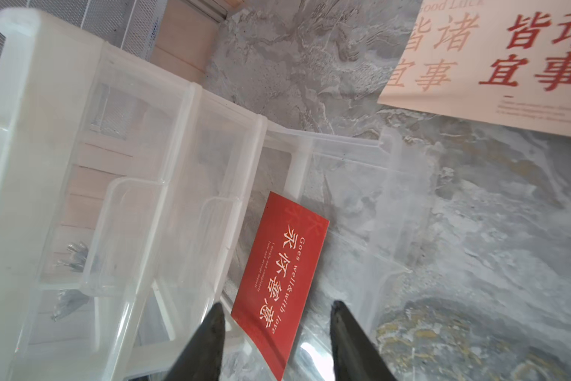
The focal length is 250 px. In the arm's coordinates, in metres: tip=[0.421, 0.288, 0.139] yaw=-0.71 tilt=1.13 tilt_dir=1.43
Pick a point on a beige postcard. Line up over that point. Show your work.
Beige postcard: pixel (542, 56)
Where the gripper would land: (281, 317)
Error right in the image ≈ 0.098 m
Error up in the image ≈ 0.125 m
Image right, in the arm's axes = (cos(yaw), sin(yaw)) = (cos(-0.71), sin(-0.71)) = (0.758, -0.652)
Image up, in the arm's axes = (-sin(yaw), cos(yaw)) = (0.652, 0.758)
Move = error right · image right + error up · image up = 0.098 · (0.758, -0.652) + 0.125 · (0.652, 0.758) = (0.156, 0.031) m
New position = tip + move = (0.421, 0.288) + (0.156, 0.031) = (0.577, 0.319) m
Distance to move = √(0.156² + 0.031²) = 0.159 m
Lined up to begin with (within 0.02 m)? 0.159 ≥ 0.02, so no
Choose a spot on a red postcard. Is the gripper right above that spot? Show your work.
Red postcard: pixel (281, 282)
Where the gripper would land: (281, 317)
Error right in the image ≈ -0.130 m
Error up in the image ≈ 0.015 m
Image right, in the arm's axes = (cos(yaw), sin(yaw)) = (cos(-0.71), sin(-0.71)) = (0.758, -0.652)
Image up, in the arm's axes = (-sin(yaw), cos(yaw)) = (0.652, 0.758)
Move = error right · image right + error up · image up = -0.130 · (0.758, -0.652) + 0.015 · (0.652, 0.758) = (-0.089, 0.096) m
New position = tip + move = (0.421, 0.288) + (-0.089, 0.096) = (0.332, 0.384) m
Distance to move = √((-0.089)² + 0.096²) = 0.131 m
Lined up (within 0.02 m)? 0.131 ≥ 0.02, so no
